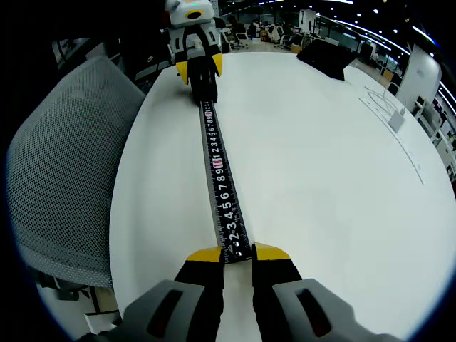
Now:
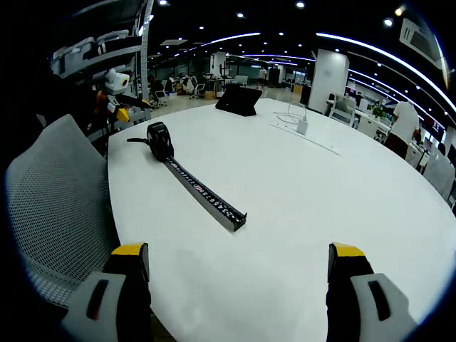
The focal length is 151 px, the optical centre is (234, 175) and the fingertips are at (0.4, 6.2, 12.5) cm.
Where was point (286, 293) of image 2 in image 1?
out of view
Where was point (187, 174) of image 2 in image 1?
[216, 134]
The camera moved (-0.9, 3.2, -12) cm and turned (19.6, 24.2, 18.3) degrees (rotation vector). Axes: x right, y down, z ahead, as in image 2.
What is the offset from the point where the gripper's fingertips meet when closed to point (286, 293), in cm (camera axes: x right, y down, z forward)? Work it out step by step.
Same point in image 1: out of view, so can't triangulate
Depth: about 13.2 cm
Right of the camera: about 6.2 cm
Down from the camera: about 14.2 cm
From the fingertips = (right, down, depth) - fingertips = (6.2, 14.2, 13.2) - (0.4, 6.2, 12.5) = (5.8, 8.0, 0.7) cm
Is that point where the fingertips would close? no
